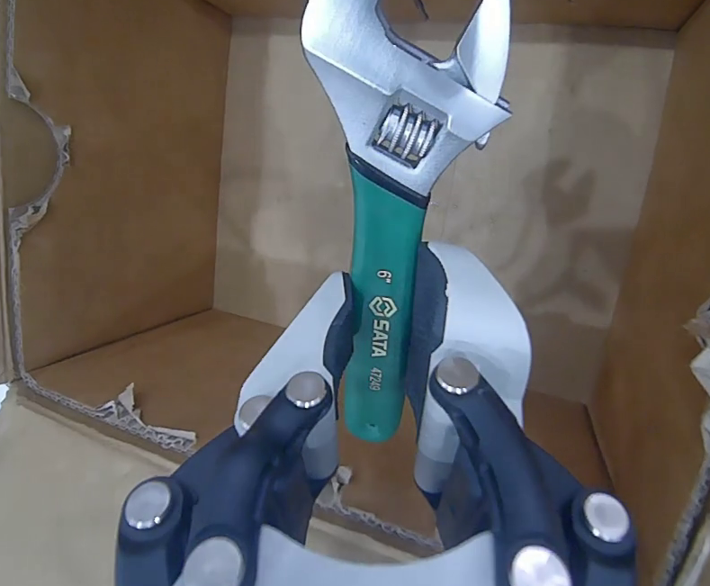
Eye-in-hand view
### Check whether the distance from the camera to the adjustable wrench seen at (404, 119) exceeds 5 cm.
Yes.

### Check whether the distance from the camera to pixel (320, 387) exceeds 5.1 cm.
Yes.

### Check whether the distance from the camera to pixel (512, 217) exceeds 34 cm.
No.

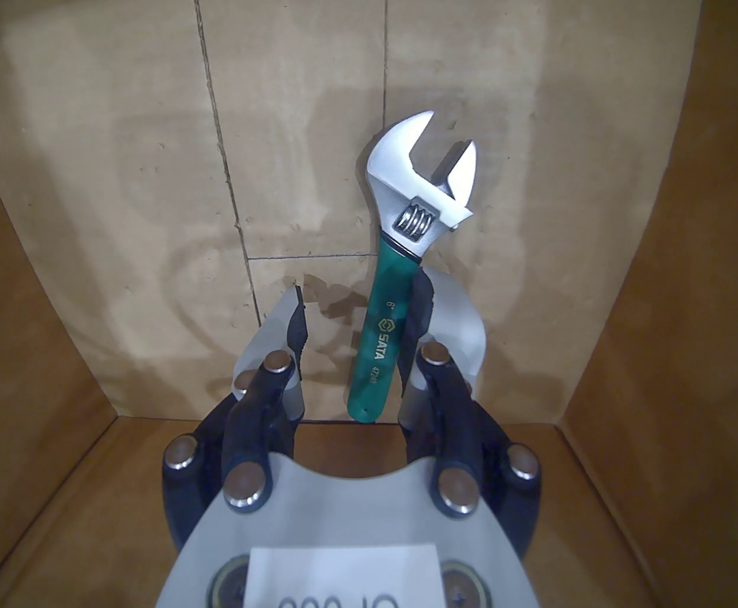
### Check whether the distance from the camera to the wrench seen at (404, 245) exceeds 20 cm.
No.

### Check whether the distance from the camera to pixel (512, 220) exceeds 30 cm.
No.

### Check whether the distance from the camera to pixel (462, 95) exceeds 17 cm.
No.

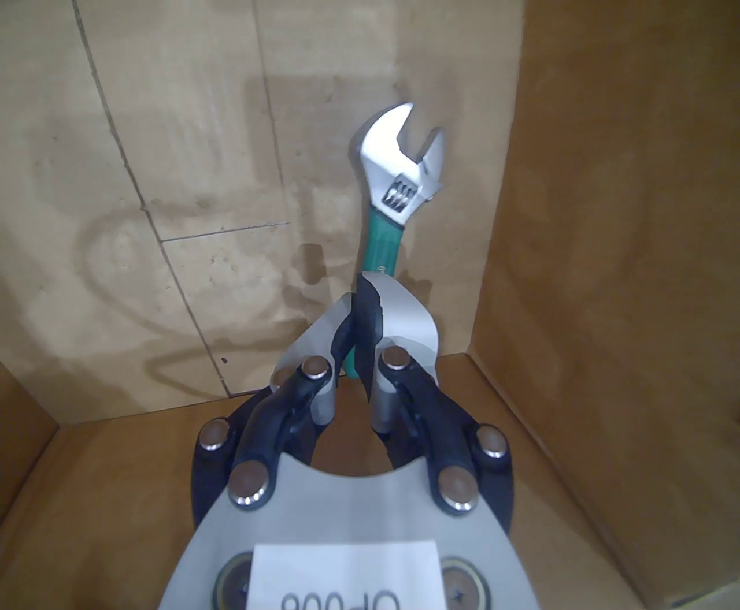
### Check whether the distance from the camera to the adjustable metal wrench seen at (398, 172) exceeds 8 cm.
Yes.

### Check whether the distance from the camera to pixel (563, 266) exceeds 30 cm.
No.

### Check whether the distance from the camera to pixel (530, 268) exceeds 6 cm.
Yes.

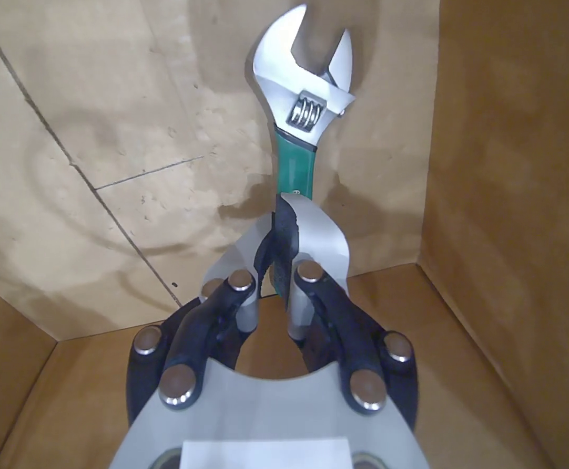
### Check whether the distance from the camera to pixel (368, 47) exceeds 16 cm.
No.

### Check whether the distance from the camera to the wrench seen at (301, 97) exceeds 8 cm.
Yes.

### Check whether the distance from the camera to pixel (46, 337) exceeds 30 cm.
No.

